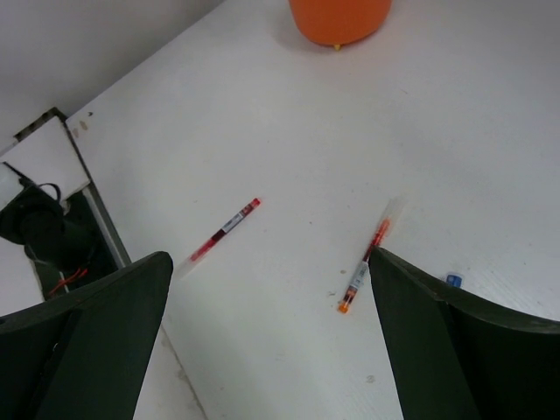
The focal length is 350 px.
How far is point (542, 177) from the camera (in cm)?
36.3
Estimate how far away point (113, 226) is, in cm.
49.7
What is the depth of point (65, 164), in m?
0.567
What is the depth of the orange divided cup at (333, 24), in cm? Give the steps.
Real span ~ 11.8 cm
Opposite edges: (297, 24), (381, 24)
Span in the image = 381 - 297 = 84 px
Distance = focal length * real span / span in the image = 350 * 11.8 / 84 = 49.2 cm
